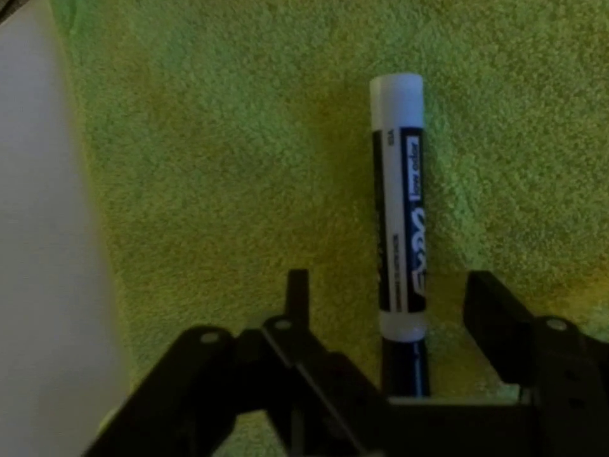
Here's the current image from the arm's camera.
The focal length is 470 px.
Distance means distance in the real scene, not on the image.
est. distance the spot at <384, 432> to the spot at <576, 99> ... 6 in.
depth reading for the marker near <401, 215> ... 7 in.
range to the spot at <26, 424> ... 10 in.
